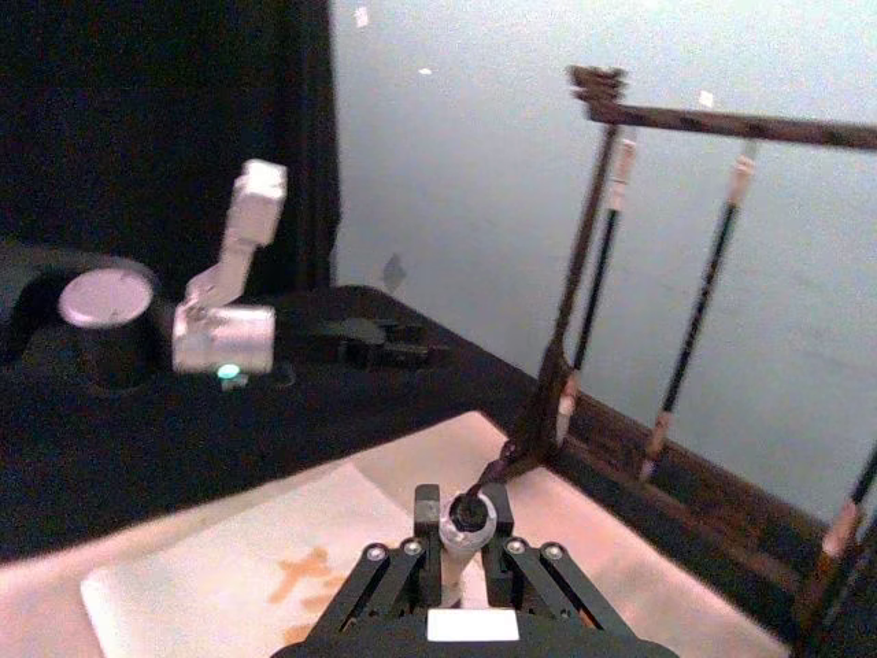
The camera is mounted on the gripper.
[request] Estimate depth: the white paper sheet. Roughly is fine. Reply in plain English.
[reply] About 386 millimetres from the camera.
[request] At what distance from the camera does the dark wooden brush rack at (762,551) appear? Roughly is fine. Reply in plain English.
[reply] The depth is 385 millimetres.
